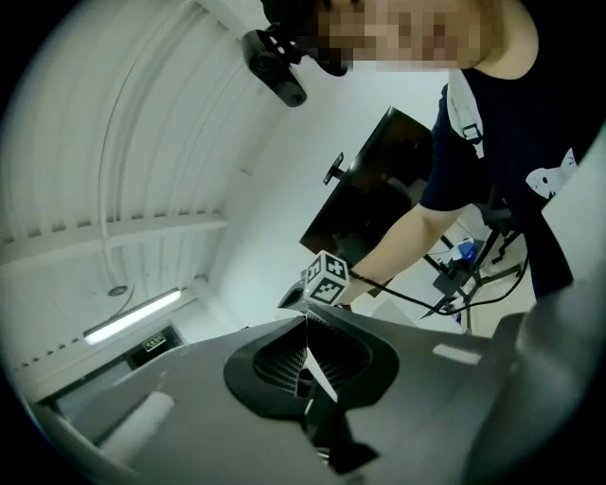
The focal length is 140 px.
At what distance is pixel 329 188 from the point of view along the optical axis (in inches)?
53.67

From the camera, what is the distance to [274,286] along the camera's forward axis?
5.745ft

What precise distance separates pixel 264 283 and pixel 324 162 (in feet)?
5.291

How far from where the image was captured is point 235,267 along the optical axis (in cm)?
192.6

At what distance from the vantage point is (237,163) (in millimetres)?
1507

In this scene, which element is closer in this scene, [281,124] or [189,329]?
[281,124]

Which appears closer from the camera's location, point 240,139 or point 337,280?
point 337,280

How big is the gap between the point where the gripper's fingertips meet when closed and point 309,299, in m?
0.160

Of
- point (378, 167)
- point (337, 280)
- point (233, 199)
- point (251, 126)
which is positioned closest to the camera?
point (337, 280)

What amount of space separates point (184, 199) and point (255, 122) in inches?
44.47

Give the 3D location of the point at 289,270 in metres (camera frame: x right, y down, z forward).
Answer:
(-0.194, 0.387, 1.643)

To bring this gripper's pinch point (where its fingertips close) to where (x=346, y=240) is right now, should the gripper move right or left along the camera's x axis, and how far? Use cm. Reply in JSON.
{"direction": "right", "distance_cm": 26.5}

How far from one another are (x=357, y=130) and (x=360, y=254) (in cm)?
121.7

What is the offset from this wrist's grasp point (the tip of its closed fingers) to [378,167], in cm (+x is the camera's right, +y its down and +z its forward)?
(45.9, -50.7, 70.1)

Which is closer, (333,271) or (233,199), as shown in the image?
(333,271)

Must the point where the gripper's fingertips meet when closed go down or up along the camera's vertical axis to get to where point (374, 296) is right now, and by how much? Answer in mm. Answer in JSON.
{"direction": "down", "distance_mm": 387}

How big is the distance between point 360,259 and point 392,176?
0.585 metres

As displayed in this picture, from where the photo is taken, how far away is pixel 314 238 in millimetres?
1014

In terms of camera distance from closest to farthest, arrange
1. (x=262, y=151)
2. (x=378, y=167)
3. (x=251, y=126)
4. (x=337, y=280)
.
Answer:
1. (x=337, y=280)
2. (x=378, y=167)
3. (x=251, y=126)
4. (x=262, y=151)

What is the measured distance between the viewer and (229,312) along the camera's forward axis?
2.100m

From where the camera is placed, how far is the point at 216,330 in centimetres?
190.2

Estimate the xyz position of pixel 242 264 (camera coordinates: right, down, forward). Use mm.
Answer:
(-871, 378, 1866)

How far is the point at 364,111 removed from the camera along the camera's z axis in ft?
3.671

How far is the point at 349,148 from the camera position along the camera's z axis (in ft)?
4.062

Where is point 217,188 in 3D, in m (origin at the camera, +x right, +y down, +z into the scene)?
(-1.061, -0.594, 1.506)

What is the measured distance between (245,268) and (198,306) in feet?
4.417

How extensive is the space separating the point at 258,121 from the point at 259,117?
45mm
